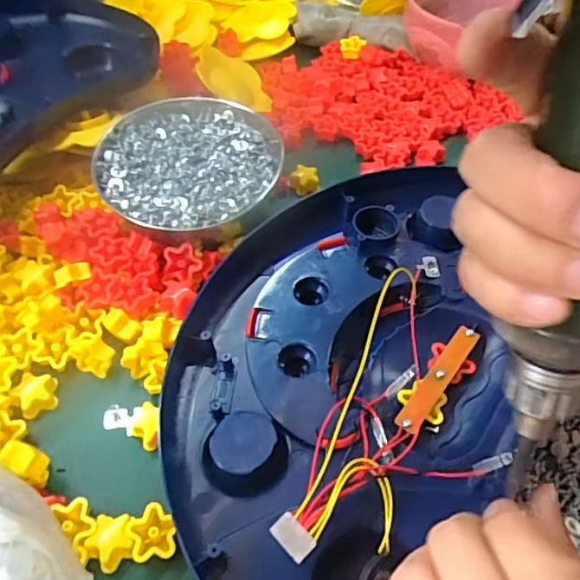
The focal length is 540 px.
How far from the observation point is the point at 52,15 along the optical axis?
45.4cm

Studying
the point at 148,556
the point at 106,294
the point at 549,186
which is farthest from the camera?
the point at 106,294

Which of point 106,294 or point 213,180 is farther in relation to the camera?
point 213,180

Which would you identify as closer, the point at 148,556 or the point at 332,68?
the point at 148,556

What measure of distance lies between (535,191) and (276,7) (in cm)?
49.2

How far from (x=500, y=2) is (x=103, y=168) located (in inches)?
17.47

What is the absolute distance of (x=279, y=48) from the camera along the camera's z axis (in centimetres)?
52.3

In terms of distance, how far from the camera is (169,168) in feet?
1.238

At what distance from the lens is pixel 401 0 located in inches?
21.14

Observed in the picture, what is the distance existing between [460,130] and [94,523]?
0.415 metres

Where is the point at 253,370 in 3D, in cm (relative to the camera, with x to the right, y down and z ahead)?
(-2.1, 4.5, 30.0)

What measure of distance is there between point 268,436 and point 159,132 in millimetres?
249

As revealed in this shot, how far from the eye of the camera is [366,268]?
1.134 feet

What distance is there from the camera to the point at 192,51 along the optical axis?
0.519 metres

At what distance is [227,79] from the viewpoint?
47.9 cm

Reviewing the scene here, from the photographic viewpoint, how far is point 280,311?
0.320 metres

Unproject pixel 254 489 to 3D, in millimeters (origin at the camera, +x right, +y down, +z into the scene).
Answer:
(-17, 98, 263)

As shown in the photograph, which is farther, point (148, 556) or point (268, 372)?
point (268, 372)

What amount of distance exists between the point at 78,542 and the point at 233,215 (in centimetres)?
20.2

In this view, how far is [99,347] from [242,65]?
11.98 inches

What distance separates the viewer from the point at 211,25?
1.713 feet

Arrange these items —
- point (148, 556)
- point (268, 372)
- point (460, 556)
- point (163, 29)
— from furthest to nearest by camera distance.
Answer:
1. point (163, 29)
2. point (268, 372)
3. point (148, 556)
4. point (460, 556)

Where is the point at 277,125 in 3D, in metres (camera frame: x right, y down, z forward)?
(-0.011, -0.144, 0.468)
